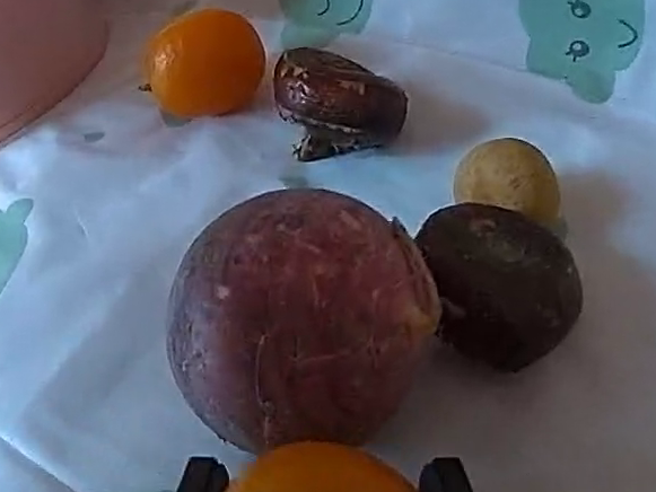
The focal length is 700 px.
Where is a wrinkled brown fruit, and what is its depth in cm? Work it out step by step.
Position in the image: (338, 104)
Endpoints: (278, 110), (397, 84)
Apparent size = √((397 − 278)² + (110 − 84)²) = 122 px
True size ≈ 3.5 cm
Distance from the camera = focal length × true size ÷ apparent size = 700 × 3.5 ÷ 122 = 20.1 cm
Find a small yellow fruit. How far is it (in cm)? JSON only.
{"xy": [506, 184], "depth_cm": 15.8}
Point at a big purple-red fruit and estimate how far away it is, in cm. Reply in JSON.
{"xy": [303, 317], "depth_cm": 11.1}
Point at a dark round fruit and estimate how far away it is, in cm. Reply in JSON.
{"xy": [499, 286], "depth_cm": 13.5}
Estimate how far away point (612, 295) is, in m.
0.155
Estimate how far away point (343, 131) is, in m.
0.190
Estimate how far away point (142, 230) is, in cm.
19.2
